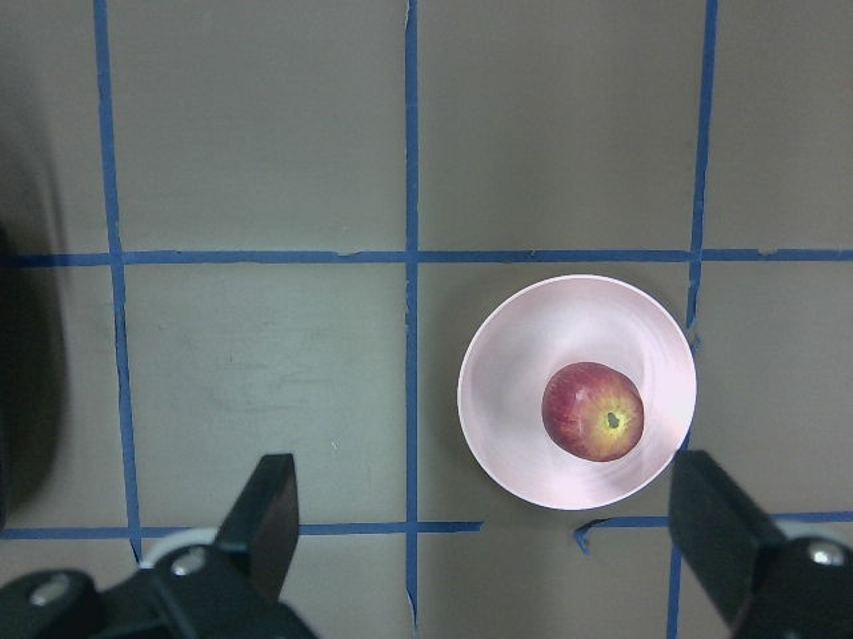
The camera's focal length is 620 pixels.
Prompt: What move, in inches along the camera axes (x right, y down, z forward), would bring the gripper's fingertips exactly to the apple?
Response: 4.1, 1.0, 12.1

